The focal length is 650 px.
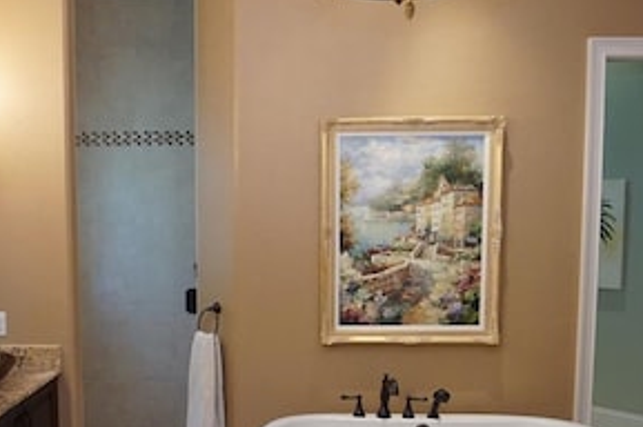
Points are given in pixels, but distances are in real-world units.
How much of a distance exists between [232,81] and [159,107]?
4.47 ft

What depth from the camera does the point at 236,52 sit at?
3.54 metres

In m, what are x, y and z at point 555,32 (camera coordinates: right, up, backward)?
(1.21, 0.93, -3.67)

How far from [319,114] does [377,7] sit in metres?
0.63

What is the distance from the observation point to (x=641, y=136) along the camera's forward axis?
4.95 m

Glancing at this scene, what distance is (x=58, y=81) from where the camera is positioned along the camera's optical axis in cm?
311

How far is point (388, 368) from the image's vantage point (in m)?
3.54

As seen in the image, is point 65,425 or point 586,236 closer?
point 65,425

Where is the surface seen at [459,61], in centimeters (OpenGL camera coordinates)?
(71, 79, -363)

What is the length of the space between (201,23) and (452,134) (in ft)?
4.99

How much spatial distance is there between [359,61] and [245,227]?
1073 millimetres

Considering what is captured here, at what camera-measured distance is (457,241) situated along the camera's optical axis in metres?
3.57

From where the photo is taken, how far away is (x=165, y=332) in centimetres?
465

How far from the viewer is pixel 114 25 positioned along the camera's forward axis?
4.72m

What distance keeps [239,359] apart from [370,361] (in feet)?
2.39

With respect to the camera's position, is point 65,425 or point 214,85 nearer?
point 65,425

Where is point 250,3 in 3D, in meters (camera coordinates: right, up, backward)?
(-0.39, 1.09, -3.54)

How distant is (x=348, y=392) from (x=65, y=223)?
1750mm

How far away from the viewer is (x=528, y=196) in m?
3.63

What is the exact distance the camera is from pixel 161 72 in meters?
4.70
